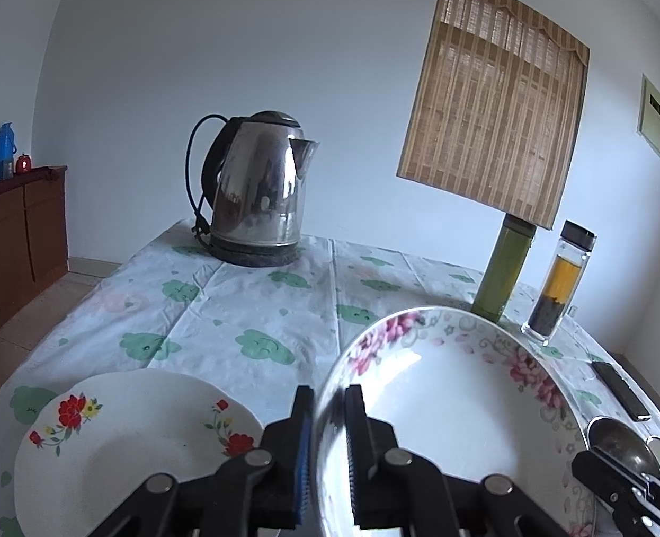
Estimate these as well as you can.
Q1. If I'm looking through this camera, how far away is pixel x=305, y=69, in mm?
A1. 1490 mm

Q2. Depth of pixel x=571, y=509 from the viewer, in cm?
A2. 9.9 cm

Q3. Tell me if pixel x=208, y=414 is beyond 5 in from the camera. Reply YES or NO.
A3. YES

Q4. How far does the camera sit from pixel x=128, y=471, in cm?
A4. 15.0 cm

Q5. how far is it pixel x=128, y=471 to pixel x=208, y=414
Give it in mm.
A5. 73 mm

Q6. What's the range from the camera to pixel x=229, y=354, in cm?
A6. 29.4 cm

